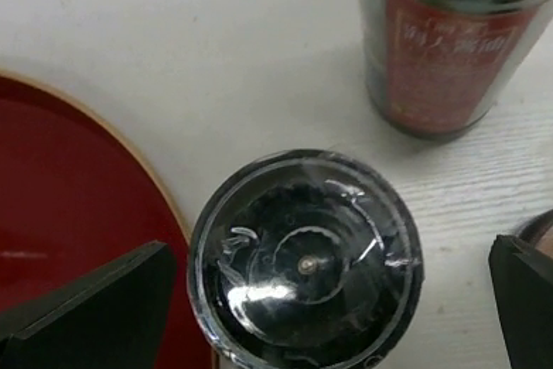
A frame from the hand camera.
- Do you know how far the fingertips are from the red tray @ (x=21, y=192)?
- 21.4 cm
